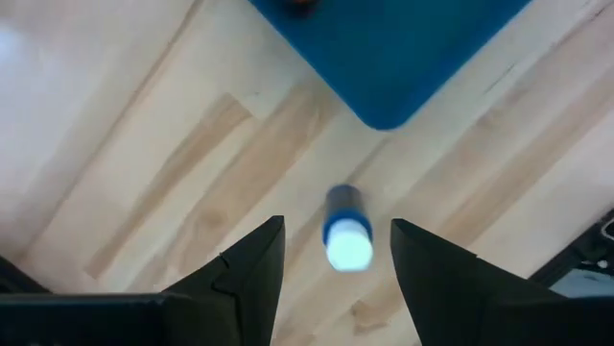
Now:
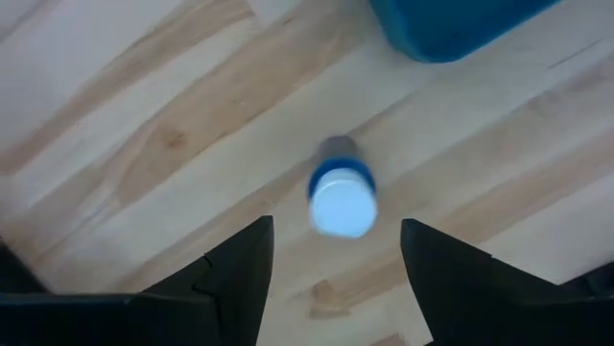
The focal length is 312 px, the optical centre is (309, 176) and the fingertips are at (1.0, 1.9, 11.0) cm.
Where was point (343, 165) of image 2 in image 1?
[343, 216]
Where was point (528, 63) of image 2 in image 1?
[467, 94]
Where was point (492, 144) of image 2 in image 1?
[461, 158]
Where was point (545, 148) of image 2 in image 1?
[504, 151]
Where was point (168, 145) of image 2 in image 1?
[210, 227]
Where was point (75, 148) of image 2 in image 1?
[141, 247]
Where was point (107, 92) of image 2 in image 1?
[158, 198]
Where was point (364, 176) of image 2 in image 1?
[360, 222]
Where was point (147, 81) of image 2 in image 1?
[185, 181]
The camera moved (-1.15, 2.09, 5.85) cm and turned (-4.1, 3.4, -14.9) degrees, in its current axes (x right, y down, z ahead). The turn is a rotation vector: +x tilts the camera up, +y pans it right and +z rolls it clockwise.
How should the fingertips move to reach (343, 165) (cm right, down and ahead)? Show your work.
Same point in image 1: (343, 216)
Lens distortion: small
With the camera's turn undone = (343, 216) rotated by (4.1, -3.4, 14.9) degrees = (316, 199)
Parallax in y = 199 - 165 = 34 px
Pixels from centre = 199 - 176 = 23 px
Depth = (focal length × move down - pixels from centre × move ahead) / parallax = (312 × 2.09 - 23 × 5.85) / 34 = (652.08 - 134.55) / 34 = 517.53 / 34 = 15.2 cm
Right of the camera = (x - centre x) × depth / focal length = (343 - 309) × 15.2 / 312 = 1.7 cm
Down from the camera = (y - centre y) × depth / focal length = (165 - 176) × 15.2 / 312 = -0.5 cm
From the fingertips = (right, down, depth) - fingertips = (1.7, -0.5, 15.2) - (1.0, 1.9, 11.0) = (0.7, -2.4, 4.2) cm
If I closed now, would that point be between the fingertips? no
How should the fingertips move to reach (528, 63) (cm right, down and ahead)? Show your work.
Same point in image 1: (467, 94)
Lens distortion: small
With the camera's turn undone = (467, 94) rotated by (4.1, -3.4, 14.9) degrees = (465, 114)
Parallax in x = 465 - 528 = -63 px
Pixels from centre = 465 - 309 = 156 px
Depth = (focal length × move right - pixels from centre × move ahead) / parallax = (312 × (-1.15) - 156 × 5.85) / (-63) = (-358.8 - 912.6) / (-63) = -1271.4 / (-63) = 20.2 cm
Right of the camera ≈ 14.4 cm
Down from the camera ≈ -7.4 cm
From the fingertips = (right, down, depth) - fingertips = (14.4, -7.4, 20.2) - (1.0, 1.9, 11.0) = (13.4, -9.3, 9.2) cm
If I closed now, would that point be between the fingertips? no
